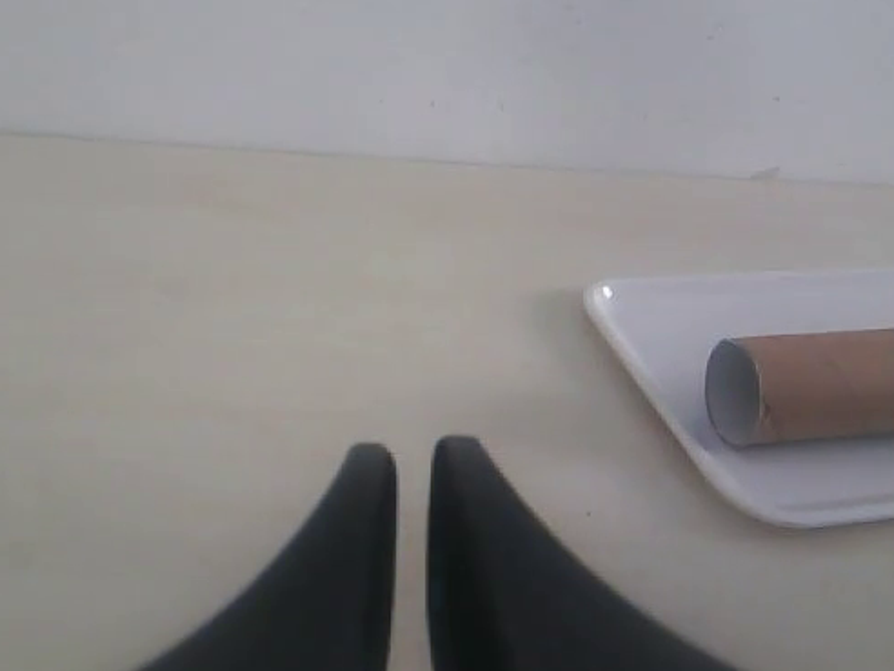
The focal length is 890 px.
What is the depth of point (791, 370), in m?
0.393
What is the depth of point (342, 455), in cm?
39.2
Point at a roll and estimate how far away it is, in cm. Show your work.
Position in the image: (878, 382)
Endpoints: (848, 331), (857, 436)
Span in pixels = √((857 - 848)² + (436 - 331)²) = 105 px
Physical span ≈ 4.8 cm
Depth = focal length · physical span / span in pixels = 890 · 4.8 / 105 = 40.7 cm
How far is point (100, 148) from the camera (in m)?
0.637
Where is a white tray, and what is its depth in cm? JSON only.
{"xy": [660, 324], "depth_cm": 50.1}
